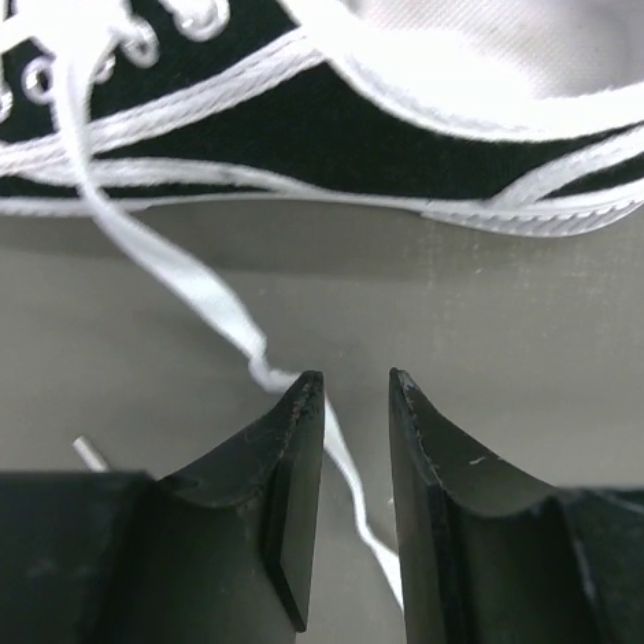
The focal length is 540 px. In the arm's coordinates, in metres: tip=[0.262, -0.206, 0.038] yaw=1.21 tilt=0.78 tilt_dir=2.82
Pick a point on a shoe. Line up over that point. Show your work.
Shoe: pixel (518, 110)
Where the gripper would land: (358, 367)
Offset right in the image ≈ 0.030 m
Offset up in the image ≈ 0.058 m
Image right, in the arm's axes = (cos(yaw), sin(yaw)) = (cos(1.21), sin(1.21)) = (0.353, 0.936)
Image up, in the arm's axes = (-sin(yaw), cos(yaw)) = (-0.936, 0.353)
Move = offset right × image right + offset up × image up = 0.030 × (0.353, 0.936) + 0.058 × (-0.936, 0.353) = (-0.044, 0.049) m
Target = tip + move = (0.262, -0.206) + (-0.044, 0.049) = (0.218, -0.157) m
Length of the move = √((-0.044)² + 0.049²) = 0.066 m
Lined up to begin with (within 0.02 m)? 0.066 ≥ 0.02, so no
